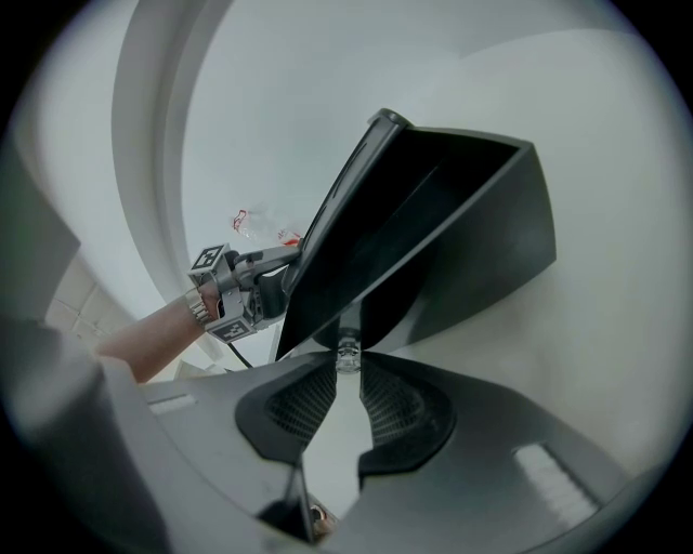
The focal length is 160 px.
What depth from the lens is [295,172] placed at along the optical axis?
39.2cm

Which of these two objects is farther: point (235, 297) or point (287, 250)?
point (287, 250)

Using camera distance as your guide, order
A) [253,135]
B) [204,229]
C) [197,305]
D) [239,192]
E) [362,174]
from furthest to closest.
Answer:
[204,229] > [239,192] > [253,135] > [197,305] > [362,174]

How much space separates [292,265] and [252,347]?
1.418 metres

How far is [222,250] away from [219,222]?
0.401m

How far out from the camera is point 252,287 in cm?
24.3

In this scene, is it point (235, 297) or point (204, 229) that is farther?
point (204, 229)

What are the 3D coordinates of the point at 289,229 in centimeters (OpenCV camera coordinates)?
(-20.1, -15.3, 53.0)

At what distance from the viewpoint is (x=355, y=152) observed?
0.197 m

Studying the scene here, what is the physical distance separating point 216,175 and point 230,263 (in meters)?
0.380

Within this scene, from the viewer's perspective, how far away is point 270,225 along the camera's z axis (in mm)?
507

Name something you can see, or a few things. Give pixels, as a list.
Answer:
- small clear knob [347,352]

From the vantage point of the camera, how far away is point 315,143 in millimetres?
339

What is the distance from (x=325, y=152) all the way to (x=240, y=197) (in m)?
0.295

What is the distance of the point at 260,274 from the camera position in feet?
0.791

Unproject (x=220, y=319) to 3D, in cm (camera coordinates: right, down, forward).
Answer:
(-16.2, 5.7, 17.2)

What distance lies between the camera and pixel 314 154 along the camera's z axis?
0.359 m

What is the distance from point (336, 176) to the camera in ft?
1.329
